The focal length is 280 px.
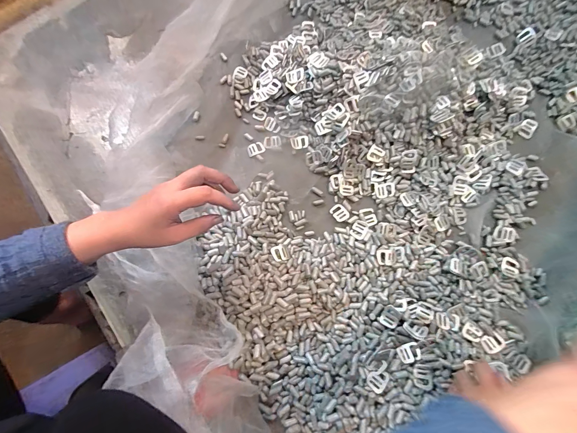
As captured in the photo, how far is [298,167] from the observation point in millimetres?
522

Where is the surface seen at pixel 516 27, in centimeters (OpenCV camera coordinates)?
(46.9, -38.8, 56.7)

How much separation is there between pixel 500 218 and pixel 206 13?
2.074ft

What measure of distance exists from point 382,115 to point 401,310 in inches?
12.80

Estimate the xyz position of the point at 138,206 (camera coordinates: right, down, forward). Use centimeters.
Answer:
(-16.1, -1.1, 29.7)

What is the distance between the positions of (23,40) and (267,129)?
1.823 feet

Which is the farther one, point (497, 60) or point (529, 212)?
point (497, 60)

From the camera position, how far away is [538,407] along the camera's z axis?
201mm

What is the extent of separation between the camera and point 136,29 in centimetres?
58.6

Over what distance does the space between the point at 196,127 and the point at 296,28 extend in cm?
30.1

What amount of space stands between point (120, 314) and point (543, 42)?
94.6cm

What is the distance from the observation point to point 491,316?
1.410 ft

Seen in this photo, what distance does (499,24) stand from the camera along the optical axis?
1.871ft

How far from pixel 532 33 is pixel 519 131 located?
0.707 feet

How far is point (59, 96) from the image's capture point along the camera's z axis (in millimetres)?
559

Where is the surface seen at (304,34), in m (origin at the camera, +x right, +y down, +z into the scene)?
(0.032, -0.377, 0.576)

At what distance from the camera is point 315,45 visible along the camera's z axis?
565mm

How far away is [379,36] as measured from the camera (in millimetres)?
538

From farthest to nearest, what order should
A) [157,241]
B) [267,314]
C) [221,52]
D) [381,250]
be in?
[221,52] → [381,250] → [267,314] → [157,241]

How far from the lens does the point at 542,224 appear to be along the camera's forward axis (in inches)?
19.63

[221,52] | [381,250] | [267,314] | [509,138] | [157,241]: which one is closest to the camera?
[157,241]

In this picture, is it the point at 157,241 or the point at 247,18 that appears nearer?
the point at 157,241

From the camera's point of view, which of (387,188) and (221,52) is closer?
(387,188)
